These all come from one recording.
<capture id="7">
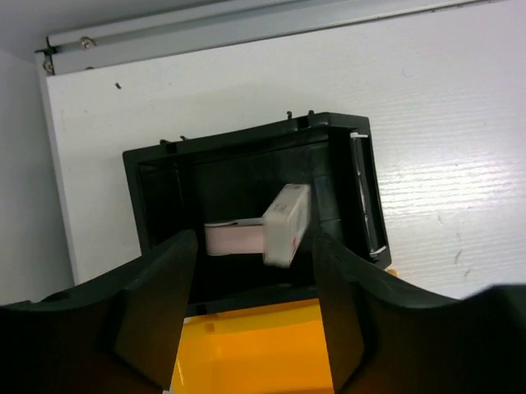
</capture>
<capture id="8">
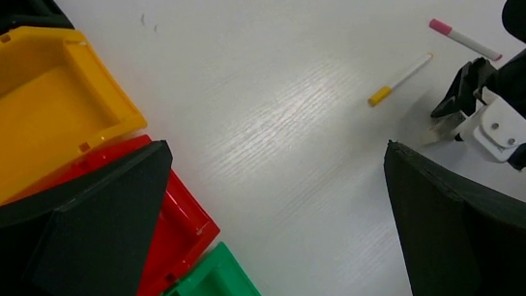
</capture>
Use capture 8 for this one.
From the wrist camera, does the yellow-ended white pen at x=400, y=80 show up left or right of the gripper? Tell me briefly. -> Easy: right.
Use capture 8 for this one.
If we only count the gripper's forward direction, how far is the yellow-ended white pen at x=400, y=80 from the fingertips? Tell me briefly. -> Approx. 26.4 centimeters.
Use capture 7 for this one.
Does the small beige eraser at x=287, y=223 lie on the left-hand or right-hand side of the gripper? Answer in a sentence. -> I'd say right.
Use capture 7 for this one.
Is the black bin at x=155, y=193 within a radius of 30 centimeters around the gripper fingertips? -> yep
